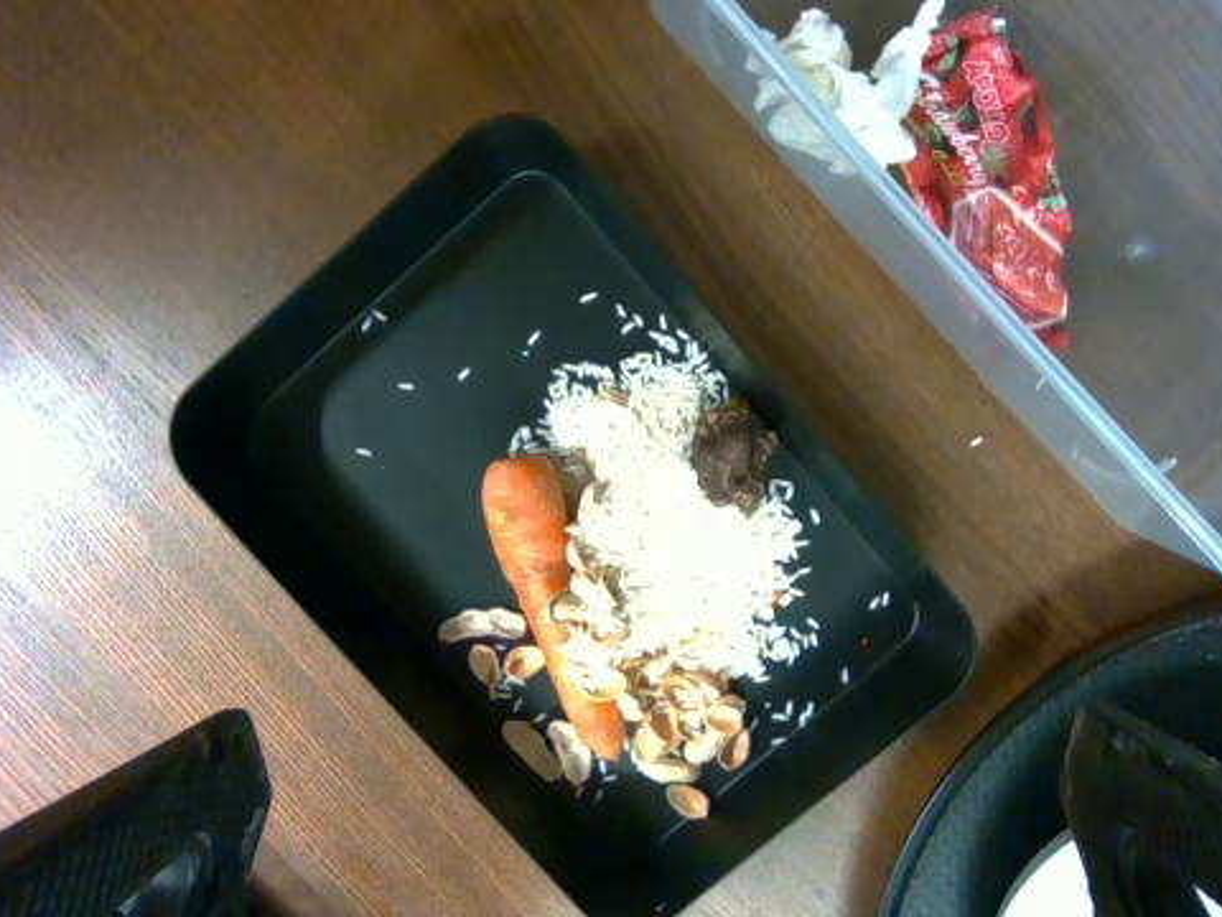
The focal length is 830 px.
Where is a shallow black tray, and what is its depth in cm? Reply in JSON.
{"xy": [332, 459], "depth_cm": 33.7}
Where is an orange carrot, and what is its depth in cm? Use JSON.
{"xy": [525, 508], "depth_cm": 30.8}
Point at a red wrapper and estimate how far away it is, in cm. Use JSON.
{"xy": [983, 179], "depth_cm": 31.6}
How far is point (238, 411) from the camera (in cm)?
32.8
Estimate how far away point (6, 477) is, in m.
0.339
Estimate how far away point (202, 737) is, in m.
0.084
